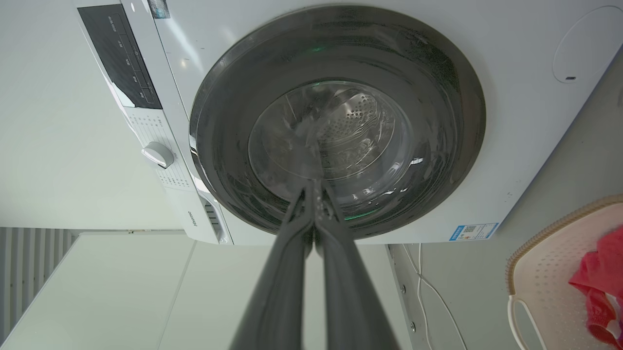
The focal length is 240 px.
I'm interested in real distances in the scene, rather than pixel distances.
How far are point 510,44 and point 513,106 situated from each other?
111 millimetres

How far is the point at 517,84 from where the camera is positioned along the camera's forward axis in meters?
0.384

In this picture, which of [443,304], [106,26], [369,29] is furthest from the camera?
[443,304]

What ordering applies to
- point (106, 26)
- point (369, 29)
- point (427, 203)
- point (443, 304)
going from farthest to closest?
point (443, 304), point (427, 203), point (106, 26), point (369, 29)

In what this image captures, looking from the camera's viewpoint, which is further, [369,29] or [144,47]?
[144,47]

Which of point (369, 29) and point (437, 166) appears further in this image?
point (437, 166)

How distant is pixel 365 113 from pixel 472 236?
46.8cm

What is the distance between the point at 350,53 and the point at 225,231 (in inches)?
19.03

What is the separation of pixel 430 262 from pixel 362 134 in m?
0.851

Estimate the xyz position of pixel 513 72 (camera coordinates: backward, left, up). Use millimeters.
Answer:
(-372, -327, 161)

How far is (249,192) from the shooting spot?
0.484 meters

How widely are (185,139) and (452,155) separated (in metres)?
0.480

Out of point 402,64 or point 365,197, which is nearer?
point 402,64

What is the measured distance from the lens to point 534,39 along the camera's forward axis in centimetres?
34.2

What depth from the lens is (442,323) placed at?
3.080 feet

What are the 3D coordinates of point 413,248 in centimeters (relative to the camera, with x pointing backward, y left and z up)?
(-120.3, -52.4, -38.0)

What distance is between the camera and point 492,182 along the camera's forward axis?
1.678ft

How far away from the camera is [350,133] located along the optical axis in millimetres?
468

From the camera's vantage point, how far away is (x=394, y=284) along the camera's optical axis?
4.443ft

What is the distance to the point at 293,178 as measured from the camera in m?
0.519

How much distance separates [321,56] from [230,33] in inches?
5.29

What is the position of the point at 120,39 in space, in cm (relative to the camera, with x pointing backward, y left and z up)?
(-36.5, 29.5, 20.9)

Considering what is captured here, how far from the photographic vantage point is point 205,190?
514mm
